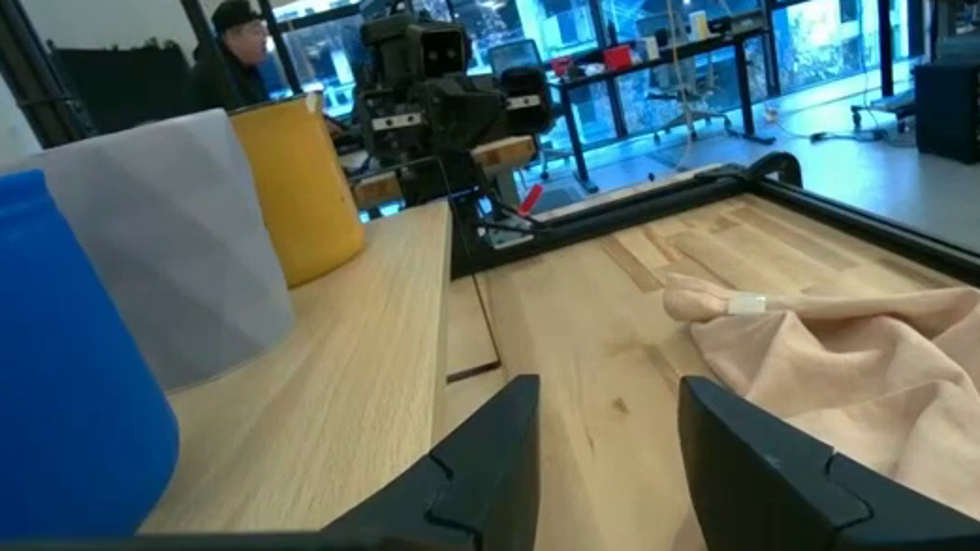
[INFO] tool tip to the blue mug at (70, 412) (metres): 0.129
